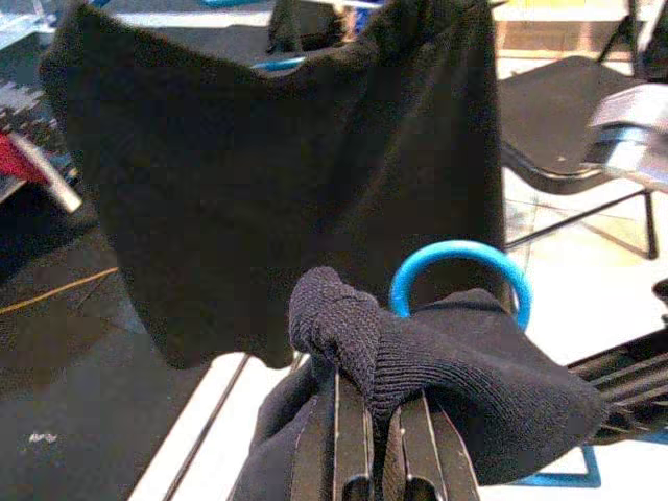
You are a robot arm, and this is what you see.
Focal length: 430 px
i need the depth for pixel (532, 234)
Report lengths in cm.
106.5
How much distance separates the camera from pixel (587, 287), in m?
0.986
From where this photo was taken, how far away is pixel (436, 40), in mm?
324
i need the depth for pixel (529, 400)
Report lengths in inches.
3.6
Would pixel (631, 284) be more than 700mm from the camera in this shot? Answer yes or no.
yes
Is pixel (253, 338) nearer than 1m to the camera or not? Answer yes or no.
yes
